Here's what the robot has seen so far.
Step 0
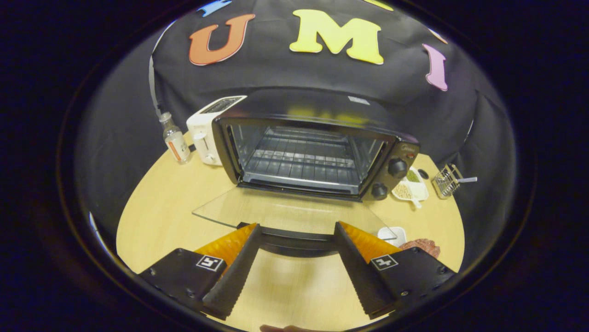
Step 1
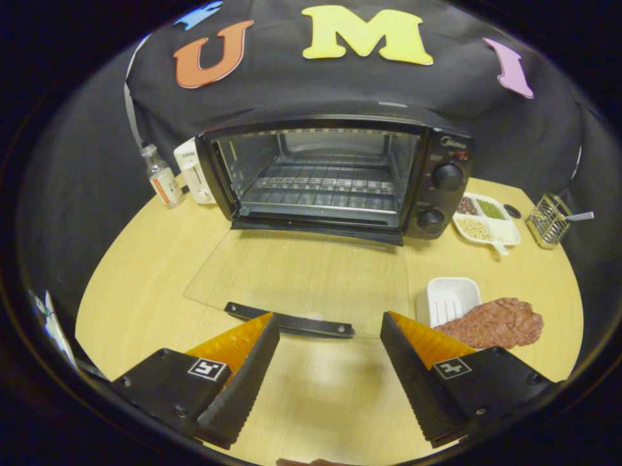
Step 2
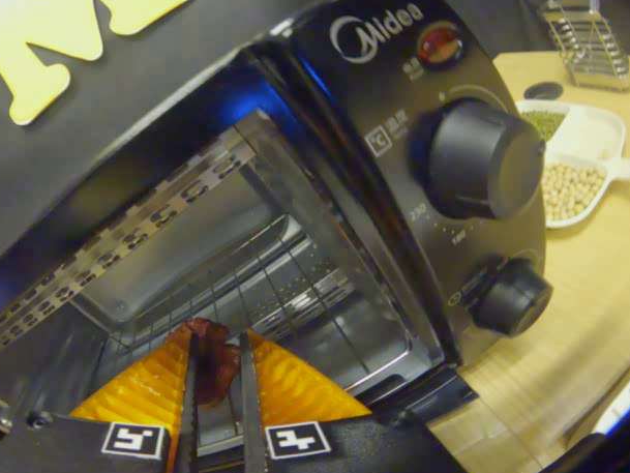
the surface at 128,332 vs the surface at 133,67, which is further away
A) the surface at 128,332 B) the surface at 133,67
B
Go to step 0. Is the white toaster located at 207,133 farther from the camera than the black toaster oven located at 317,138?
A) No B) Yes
A
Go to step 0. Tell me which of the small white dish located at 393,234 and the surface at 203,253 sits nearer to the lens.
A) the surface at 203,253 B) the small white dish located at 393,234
A
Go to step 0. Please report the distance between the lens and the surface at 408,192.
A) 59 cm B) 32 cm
B
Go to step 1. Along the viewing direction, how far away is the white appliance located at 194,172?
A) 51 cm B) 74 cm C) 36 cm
C
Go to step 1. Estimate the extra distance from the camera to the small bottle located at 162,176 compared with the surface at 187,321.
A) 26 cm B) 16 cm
B
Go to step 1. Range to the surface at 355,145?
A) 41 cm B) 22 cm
A
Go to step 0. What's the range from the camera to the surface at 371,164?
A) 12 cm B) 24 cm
B
